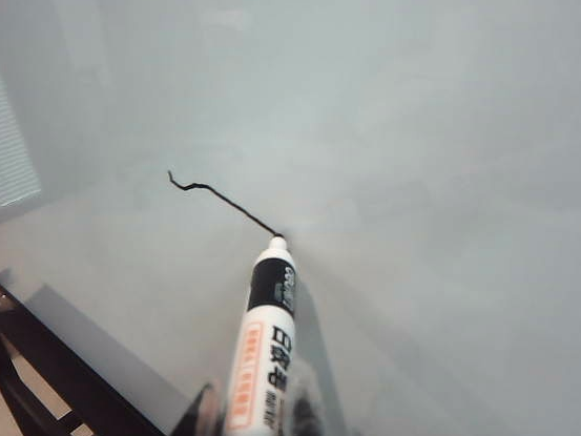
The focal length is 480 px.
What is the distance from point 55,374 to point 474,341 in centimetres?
47.9

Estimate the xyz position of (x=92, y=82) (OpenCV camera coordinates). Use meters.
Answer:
(-0.097, -0.067, 0.236)

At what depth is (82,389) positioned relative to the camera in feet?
1.578

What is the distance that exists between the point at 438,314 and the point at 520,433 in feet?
0.146

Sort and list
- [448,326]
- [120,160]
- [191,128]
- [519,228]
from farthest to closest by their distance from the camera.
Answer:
[120,160], [191,128], [448,326], [519,228]

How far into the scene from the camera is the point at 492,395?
5.93 inches

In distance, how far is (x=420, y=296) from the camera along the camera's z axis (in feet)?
0.498

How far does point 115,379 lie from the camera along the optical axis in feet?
1.457

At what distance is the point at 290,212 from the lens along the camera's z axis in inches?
6.96

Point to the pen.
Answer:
(262,360)

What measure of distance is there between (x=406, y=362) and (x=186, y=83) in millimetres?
133

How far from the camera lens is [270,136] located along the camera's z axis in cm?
16.6

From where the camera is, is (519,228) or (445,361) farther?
(445,361)

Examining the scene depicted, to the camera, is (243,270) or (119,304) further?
(119,304)

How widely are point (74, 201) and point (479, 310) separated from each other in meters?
0.276

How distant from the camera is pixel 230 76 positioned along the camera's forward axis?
167 millimetres

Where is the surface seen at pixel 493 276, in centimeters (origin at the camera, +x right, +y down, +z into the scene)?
(5.6, 1.6, 13.1)

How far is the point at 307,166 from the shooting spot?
0.161m
